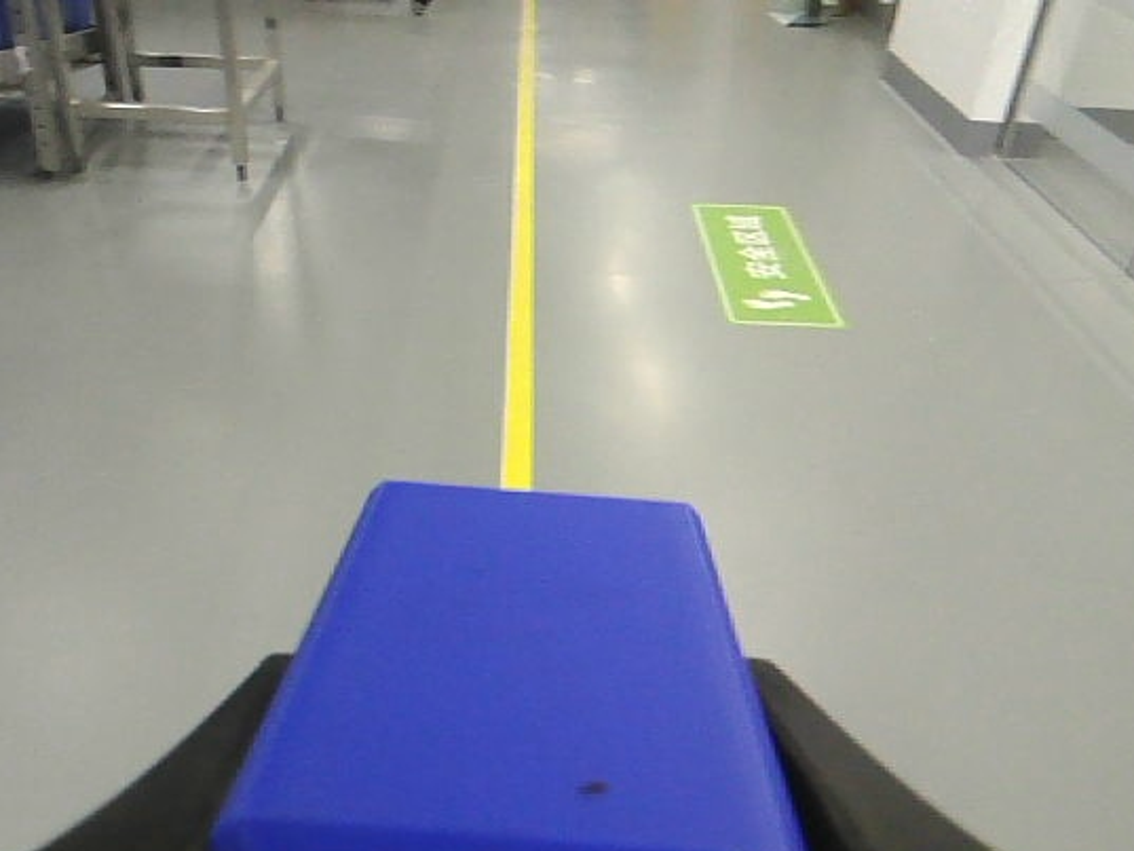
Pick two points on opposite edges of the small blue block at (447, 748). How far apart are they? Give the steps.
Physical span: about 4.6 cm
Edge pixels: (254, 748), (771, 748)
Span in pixels = 771 - 254 = 517 px
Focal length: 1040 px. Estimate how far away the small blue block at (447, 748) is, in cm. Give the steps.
Distance from the camera = focal length * physical span / span in pixels = 1040 * 4.6 / 517 = 9.3 cm
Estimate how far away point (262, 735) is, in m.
0.093
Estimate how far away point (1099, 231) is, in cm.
292.5
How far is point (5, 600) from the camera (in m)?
1.548
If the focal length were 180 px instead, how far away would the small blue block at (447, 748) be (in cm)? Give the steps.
Distance from the camera = focal length * physical span / span in pixels = 180 * 4.6 / 517 = 1.6 cm
